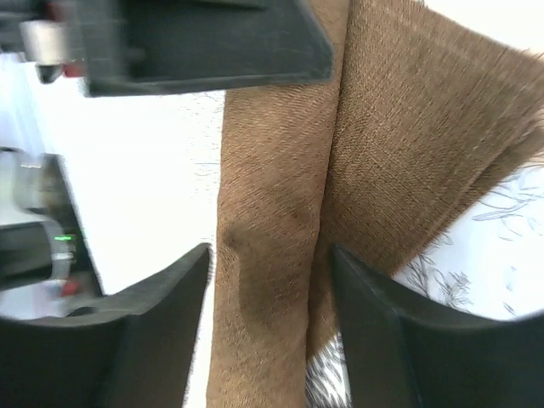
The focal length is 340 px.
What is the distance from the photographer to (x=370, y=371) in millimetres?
87

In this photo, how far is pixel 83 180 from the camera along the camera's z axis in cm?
31.2

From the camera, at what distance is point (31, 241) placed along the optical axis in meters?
0.314

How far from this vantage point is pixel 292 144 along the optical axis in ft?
0.438

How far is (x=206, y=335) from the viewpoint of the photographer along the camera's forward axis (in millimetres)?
225

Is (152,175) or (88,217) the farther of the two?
(88,217)

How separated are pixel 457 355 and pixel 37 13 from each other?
0.109 metres

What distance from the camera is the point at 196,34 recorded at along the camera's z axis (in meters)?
0.096

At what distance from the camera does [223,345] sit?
16.2 cm

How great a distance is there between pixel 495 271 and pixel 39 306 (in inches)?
18.80

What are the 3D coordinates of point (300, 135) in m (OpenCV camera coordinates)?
(0.011, -0.029, 0.133)

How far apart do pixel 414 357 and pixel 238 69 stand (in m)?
0.092

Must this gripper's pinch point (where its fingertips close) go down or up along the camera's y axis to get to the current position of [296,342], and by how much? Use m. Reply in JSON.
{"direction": "down", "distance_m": 0.045}

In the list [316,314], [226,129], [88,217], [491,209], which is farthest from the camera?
[88,217]

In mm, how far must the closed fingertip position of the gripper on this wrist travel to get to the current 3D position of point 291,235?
14

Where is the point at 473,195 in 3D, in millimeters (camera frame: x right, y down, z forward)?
(73, -5, 121)

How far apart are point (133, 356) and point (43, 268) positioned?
0.317 meters

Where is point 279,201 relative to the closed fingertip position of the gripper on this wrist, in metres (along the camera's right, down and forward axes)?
(0.004, -0.022, -0.010)

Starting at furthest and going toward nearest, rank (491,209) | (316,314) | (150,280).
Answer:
(316,314)
(491,209)
(150,280)

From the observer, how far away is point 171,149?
22.7 cm

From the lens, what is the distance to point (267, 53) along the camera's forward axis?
108mm

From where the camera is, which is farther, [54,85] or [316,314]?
[54,85]

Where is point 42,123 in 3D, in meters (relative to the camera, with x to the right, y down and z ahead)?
(-0.250, -0.091, 0.359)

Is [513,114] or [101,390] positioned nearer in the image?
[101,390]

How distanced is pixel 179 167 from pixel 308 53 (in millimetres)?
134

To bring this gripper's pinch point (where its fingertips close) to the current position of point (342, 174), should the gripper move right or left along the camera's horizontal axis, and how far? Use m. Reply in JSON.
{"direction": "right", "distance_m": 0.032}

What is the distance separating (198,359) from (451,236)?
0.613 ft
